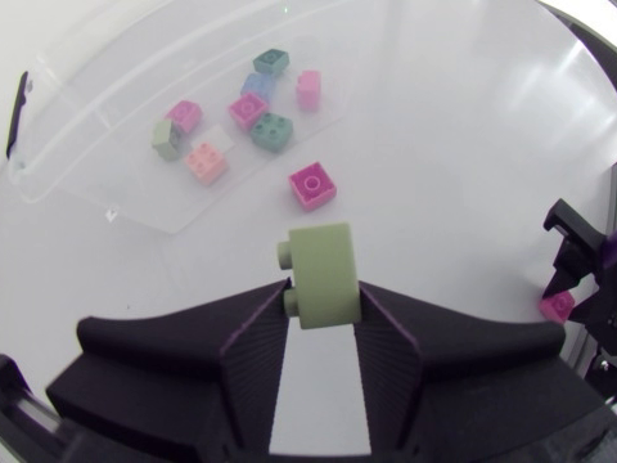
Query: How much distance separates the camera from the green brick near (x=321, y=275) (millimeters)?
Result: Roughly 92 millimeters from the viewpoint.
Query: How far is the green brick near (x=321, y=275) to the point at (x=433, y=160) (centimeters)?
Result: That's roughly 23.8 centimeters.
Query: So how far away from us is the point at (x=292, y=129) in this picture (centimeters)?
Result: Looks like 25.9 centimeters.
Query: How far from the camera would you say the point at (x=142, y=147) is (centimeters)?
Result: 14.8 centimeters, roughly.
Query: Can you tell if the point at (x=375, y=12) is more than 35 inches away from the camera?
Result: Nope.
